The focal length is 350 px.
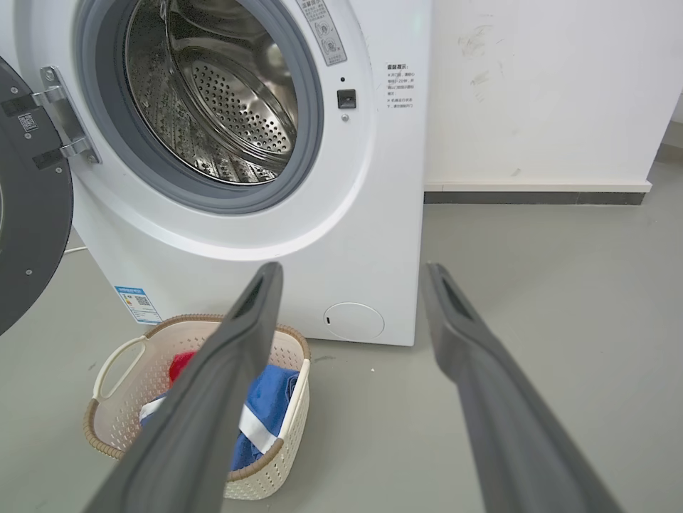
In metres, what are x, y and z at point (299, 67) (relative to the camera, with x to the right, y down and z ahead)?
(-0.050, -0.222, 0.409)

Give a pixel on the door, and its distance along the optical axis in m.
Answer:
(34, 213), 0.475 m

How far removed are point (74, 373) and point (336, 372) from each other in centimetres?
55.3

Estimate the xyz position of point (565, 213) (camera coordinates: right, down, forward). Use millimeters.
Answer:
(655, -126, 1014)

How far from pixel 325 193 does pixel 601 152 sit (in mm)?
882

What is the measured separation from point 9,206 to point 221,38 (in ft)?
1.726

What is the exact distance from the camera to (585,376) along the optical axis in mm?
621

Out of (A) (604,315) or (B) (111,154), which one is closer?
(B) (111,154)

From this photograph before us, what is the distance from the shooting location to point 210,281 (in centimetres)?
64.5

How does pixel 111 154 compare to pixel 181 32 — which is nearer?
pixel 111 154

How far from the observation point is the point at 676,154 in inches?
45.62

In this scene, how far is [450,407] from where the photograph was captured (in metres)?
0.601

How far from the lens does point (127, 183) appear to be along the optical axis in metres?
0.560

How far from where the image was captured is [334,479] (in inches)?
20.96

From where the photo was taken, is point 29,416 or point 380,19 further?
point 29,416

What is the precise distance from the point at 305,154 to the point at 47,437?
685 mm

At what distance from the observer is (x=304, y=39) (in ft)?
1.283

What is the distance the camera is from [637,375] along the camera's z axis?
610mm
